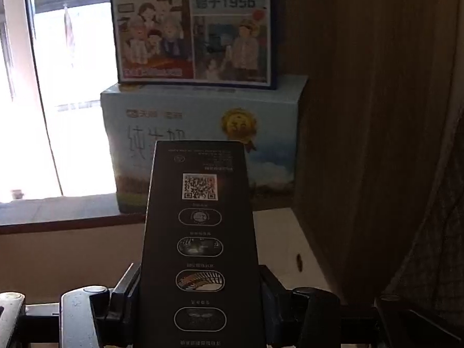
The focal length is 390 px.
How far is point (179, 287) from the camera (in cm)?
11.4
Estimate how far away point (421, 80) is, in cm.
64.6
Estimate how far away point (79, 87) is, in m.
1.612
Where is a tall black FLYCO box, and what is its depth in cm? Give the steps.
Pixel: (199, 262)
Edge pixels: (141, 261), (257, 261)
Size in the image = 257 - 141 = 116 px
Actual size ~ 3.7 cm
Depth = focal length * actual size / size in the image = 390 * 3.7 / 116 = 12.4 cm
